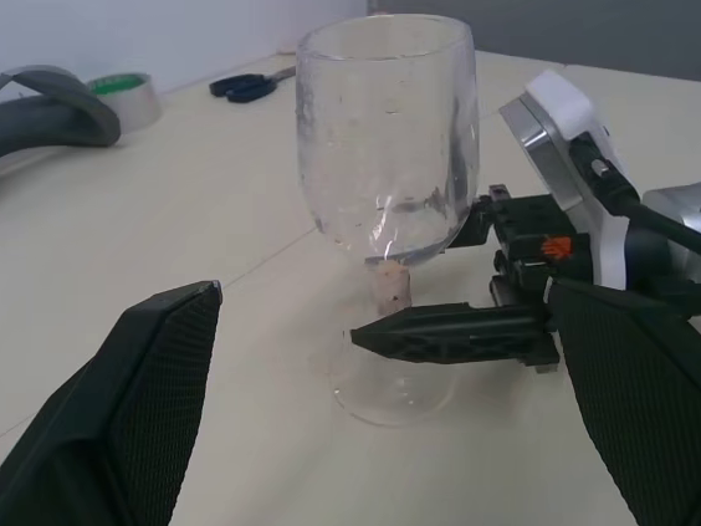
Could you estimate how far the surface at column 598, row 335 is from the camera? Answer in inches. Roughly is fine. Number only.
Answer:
3
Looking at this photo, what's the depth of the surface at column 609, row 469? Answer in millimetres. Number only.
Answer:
81
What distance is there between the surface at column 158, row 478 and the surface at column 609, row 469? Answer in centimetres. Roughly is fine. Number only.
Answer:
7
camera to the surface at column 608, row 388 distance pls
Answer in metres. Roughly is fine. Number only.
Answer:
0.08
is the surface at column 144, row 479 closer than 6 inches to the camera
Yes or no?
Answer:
yes
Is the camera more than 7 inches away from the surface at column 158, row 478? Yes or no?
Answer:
no
